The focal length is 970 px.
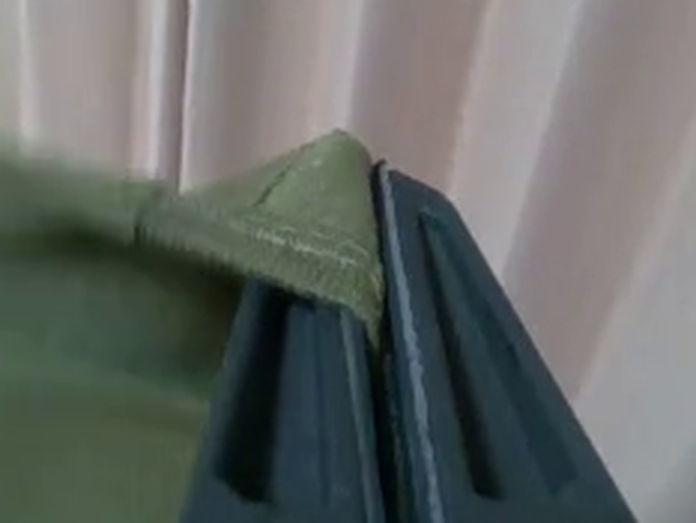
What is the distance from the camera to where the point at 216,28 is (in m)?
0.880

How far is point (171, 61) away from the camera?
0.961 metres

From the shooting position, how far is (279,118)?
933 millimetres

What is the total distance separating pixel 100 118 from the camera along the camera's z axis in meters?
1.039

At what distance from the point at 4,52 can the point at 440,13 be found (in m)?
0.563

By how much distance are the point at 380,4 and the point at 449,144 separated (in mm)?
140

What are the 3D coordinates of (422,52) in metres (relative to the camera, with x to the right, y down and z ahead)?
(0.062, -0.173, 0.810)

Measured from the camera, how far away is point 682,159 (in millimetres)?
770

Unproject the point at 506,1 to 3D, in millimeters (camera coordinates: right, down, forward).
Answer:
(124, -205, 770)

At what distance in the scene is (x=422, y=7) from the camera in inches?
30.94

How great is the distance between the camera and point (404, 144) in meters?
0.873

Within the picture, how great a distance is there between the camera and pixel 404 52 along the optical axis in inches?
32.04

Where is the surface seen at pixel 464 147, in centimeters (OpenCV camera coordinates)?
(10.2, -10.0, 86.5)

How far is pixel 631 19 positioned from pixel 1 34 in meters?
0.700

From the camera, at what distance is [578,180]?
0.823 metres
